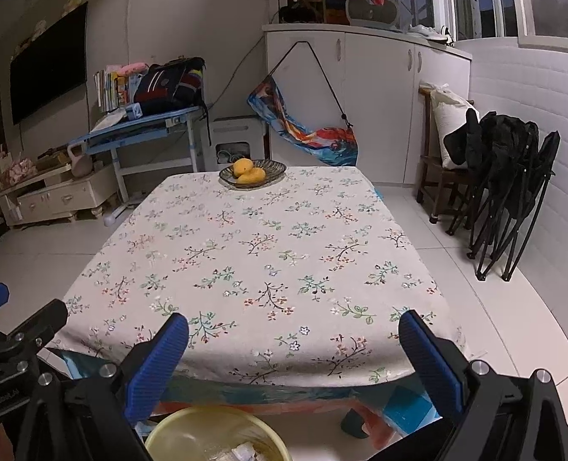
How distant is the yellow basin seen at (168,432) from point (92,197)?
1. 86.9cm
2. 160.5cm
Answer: 2.
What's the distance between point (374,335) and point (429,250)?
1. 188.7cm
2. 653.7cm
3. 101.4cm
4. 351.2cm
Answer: 3.
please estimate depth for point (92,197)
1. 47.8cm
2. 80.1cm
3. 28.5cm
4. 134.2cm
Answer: 4.
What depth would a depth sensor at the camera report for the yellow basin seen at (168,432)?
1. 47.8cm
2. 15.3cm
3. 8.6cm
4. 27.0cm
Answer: 4.
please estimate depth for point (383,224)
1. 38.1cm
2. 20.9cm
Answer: 1.
